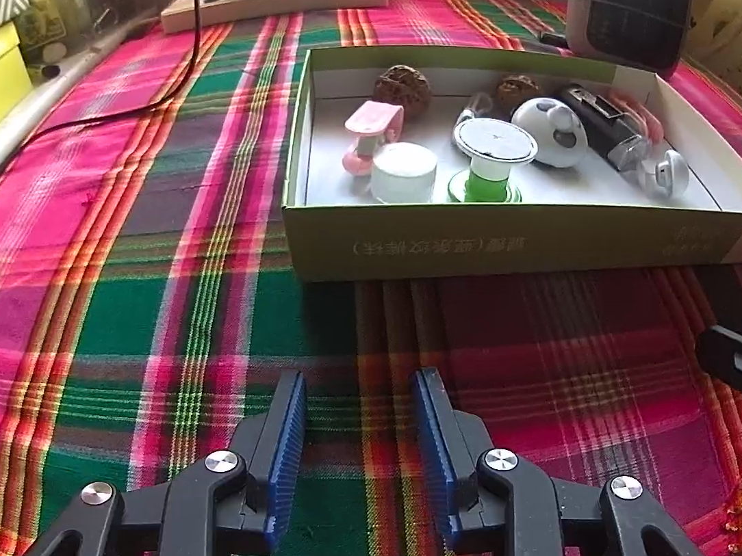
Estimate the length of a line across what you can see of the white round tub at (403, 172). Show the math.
Physical span ≈ 2.5 cm
Opposite edges: (372, 170), (435, 177)
Span in pixels = √((435 - 372)² + (177 - 170)²) = 63 px
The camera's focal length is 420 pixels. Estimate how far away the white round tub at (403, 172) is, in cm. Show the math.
Distance from the camera = focal length · physical span / span in pixels = 420 · 2.5 / 63 = 16.7 cm
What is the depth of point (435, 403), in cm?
10.0
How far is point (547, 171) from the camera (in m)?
0.194
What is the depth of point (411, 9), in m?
0.386
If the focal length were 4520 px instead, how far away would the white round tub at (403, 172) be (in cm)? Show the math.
Distance from the camera = focal length · physical span / span in pixels = 4520 · 2.5 / 63 = 179.4 cm
